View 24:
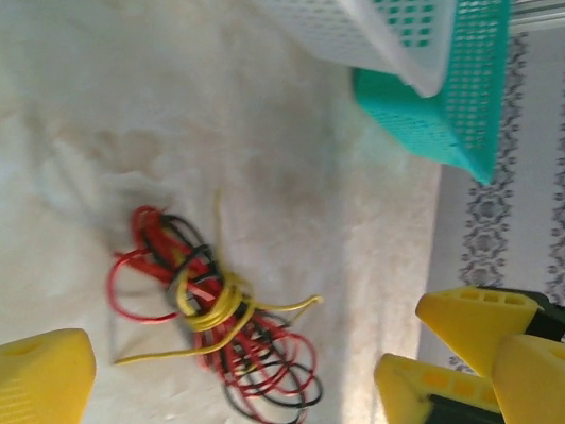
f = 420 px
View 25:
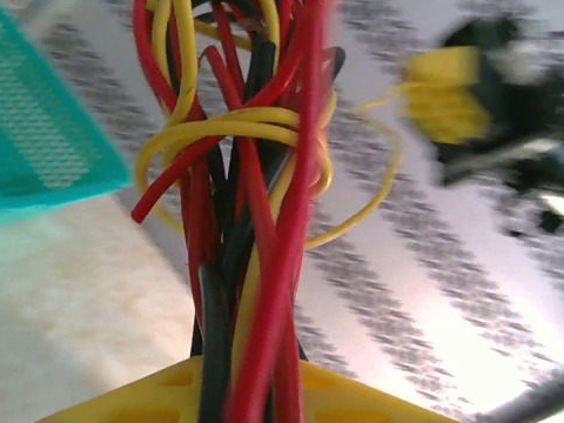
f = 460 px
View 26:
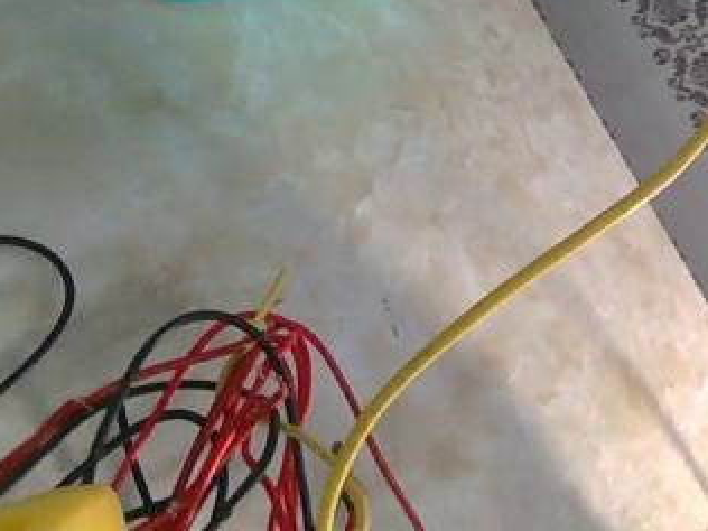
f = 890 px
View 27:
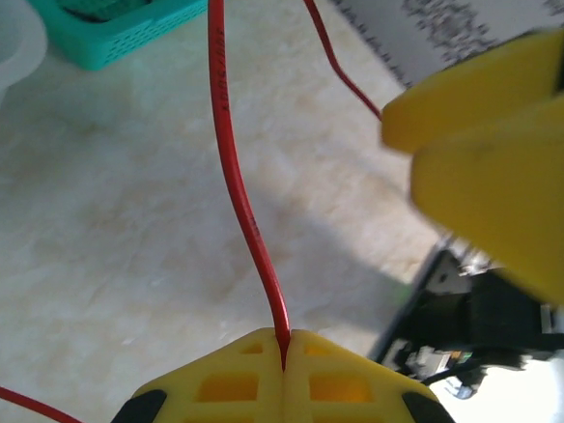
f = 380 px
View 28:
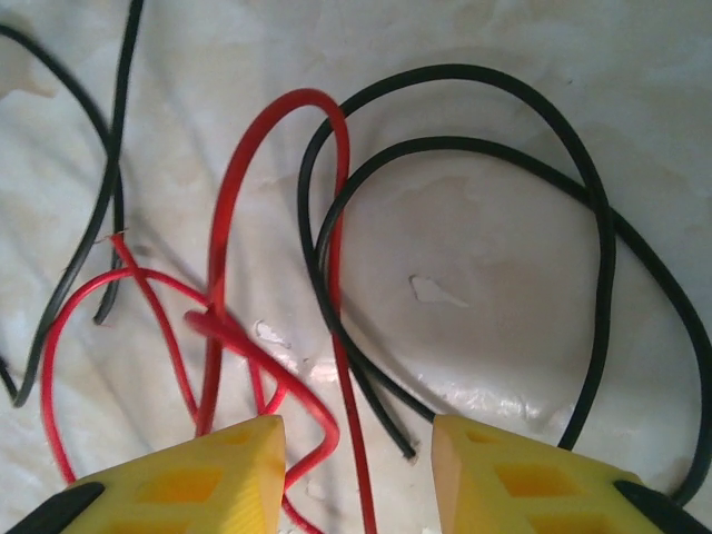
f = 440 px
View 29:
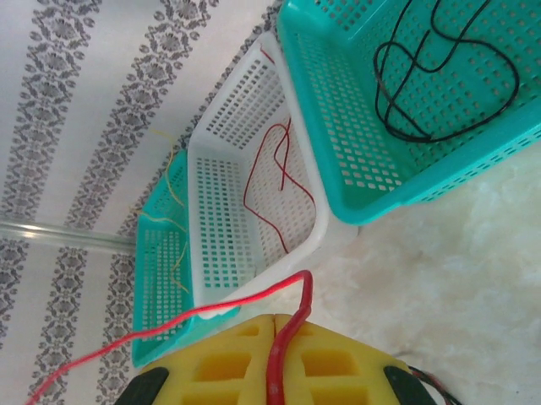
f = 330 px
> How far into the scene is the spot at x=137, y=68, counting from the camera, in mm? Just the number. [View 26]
392
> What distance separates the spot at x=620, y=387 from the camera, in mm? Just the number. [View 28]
108
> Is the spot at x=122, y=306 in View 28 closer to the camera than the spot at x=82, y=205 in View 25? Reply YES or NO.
YES
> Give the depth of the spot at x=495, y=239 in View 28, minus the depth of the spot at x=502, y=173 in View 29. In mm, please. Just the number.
-175
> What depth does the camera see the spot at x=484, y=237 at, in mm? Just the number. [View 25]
728
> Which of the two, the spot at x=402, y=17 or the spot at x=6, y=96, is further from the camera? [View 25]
spot at x=402, y=17
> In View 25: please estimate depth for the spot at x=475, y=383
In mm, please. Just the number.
767
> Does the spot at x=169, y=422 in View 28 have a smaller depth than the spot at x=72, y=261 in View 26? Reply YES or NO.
YES
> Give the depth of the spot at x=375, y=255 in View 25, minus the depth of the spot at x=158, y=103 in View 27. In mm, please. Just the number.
371
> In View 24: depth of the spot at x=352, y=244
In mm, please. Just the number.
461
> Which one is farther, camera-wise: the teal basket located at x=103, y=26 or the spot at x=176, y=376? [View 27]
teal basket located at x=103, y=26
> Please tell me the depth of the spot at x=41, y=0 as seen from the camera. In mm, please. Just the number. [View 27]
250
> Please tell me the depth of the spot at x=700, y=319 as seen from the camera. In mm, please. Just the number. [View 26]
646
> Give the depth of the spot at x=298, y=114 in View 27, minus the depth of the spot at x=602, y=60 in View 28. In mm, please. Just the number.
363
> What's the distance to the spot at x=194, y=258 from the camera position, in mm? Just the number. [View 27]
355
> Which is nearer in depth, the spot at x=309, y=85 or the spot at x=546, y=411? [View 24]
spot at x=546, y=411
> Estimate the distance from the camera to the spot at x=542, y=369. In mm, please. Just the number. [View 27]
528
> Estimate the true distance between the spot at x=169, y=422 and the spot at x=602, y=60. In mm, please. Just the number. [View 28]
168
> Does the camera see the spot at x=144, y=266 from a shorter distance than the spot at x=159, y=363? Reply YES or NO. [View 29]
NO
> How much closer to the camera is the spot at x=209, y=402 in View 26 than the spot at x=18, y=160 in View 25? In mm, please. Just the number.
194
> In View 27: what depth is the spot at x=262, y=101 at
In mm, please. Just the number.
439
